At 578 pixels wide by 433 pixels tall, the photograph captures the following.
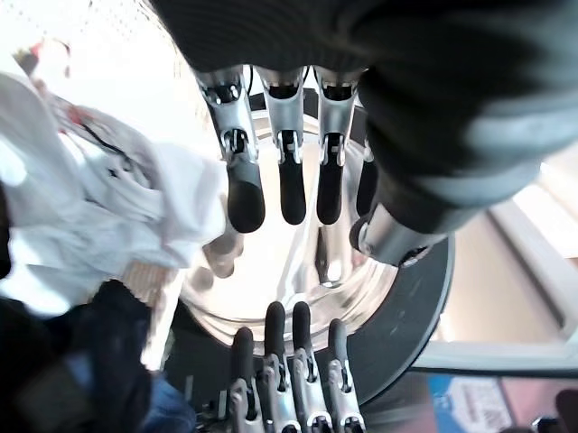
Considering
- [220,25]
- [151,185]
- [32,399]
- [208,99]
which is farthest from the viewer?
[151,185]

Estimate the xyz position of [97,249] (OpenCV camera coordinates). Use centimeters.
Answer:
(-16.9, 1.4, 24.3)

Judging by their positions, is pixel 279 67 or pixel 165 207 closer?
pixel 279 67

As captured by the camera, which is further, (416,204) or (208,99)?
(208,99)

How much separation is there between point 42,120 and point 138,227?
0.330 feet

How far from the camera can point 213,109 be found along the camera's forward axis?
4.24 inches

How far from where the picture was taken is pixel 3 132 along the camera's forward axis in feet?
0.550

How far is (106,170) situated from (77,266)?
9.8 cm

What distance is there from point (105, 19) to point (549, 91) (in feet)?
1.187

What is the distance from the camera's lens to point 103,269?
0.262 meters

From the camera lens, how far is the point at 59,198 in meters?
0.195

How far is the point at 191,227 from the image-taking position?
0.257m

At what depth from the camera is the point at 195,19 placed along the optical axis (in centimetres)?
6.3

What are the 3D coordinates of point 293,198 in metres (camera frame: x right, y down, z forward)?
(-0.001, -0.020, 0.161)

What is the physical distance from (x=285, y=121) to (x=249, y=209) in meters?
0.044

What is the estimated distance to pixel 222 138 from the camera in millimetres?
116

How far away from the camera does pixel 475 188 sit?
2.58 inches

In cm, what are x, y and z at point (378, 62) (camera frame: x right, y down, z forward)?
(1.7, -3.4, 5.7)

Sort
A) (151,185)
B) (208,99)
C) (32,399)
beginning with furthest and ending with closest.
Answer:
(151,185) → (32,399) → (208,99)

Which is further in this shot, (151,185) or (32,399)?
(151,185)

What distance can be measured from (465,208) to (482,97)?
0.030 m

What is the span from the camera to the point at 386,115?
0.209ft

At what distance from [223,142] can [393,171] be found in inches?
2.90
